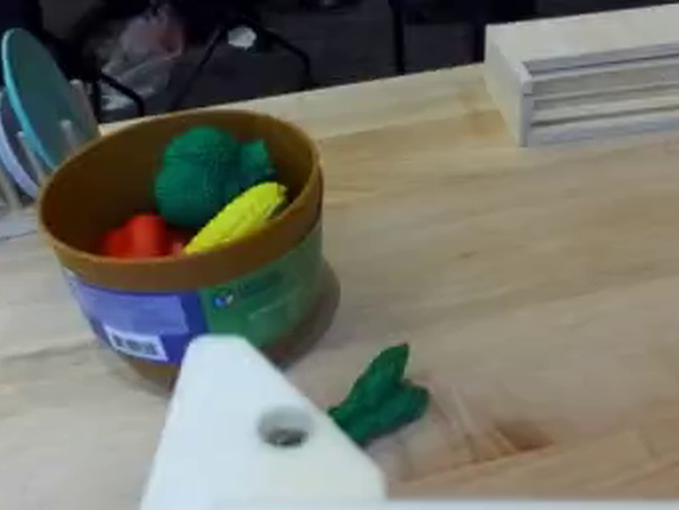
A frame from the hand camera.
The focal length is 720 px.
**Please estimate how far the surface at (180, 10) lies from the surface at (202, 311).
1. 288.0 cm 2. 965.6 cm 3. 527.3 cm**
1.

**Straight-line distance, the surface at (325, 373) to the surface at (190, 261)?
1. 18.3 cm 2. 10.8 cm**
2.

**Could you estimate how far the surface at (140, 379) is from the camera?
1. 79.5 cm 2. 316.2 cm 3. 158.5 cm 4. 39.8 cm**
4.

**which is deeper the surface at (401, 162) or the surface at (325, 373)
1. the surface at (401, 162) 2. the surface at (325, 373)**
1.

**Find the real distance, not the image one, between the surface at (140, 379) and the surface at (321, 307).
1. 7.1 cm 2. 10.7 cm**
2.

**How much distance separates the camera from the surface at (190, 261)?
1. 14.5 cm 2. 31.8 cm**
2.

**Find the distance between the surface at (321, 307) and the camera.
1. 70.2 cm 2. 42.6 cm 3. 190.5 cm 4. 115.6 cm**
2.

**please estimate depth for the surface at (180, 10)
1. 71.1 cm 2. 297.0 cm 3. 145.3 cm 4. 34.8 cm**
2.

